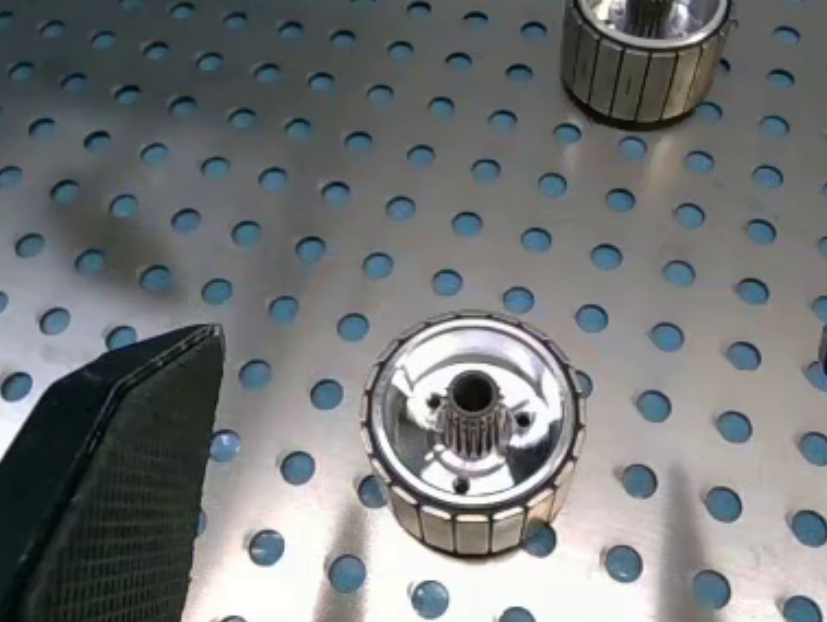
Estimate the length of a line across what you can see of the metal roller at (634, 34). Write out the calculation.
Actual size ≈ 3.4 cm
Edges: (565, 28), (722, 42)
Apparent size = √((722 - 565)² + (42 - 28)²) = 158 px
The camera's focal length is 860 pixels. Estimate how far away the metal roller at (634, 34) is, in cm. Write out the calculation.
Depth = focal length · actual size / apparent size = 860 · 3.4 / 158 = 18.5 cm
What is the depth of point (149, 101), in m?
0.211
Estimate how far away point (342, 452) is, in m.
0.163
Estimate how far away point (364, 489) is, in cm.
16.0
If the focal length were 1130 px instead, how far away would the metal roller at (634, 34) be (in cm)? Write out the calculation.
Depth = focal length · actual size / apparent size = 1130 · 3.4 / 158 = 24.3 cm
